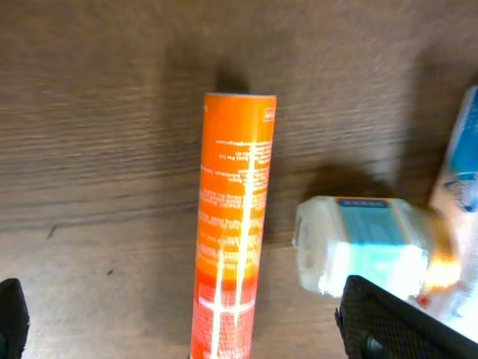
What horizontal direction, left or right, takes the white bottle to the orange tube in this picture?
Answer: left
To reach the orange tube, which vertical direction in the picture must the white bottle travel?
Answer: up
